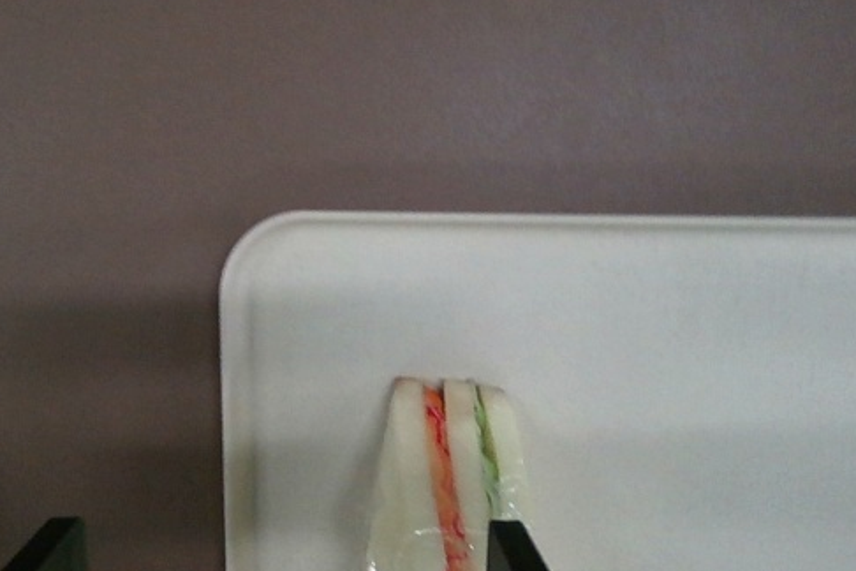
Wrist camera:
Quick one: lateral offset from the jaws to the sandwich located at (434, 559)?
1. right: 4.5cm
2. left: 4.5cm
Answer: 1. right: 4.5cm
Is the sandwich located at (434, 559) still farther away than 4cm along the line the tool tip is pointing?
1. No
2. Yes
Answer: 2. Yes
